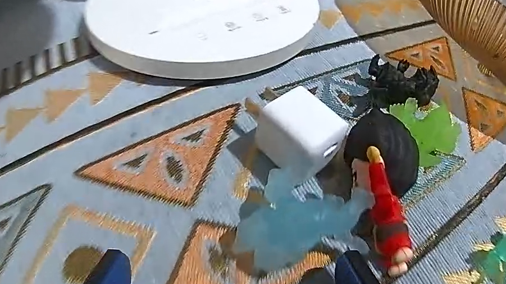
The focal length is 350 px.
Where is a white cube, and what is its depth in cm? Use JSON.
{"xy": [297, 132], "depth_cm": 13.1}
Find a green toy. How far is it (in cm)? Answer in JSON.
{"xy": [431, 127], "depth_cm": 14.8}
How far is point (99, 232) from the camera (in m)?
0.132
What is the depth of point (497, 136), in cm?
17.3
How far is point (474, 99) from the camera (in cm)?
19.1
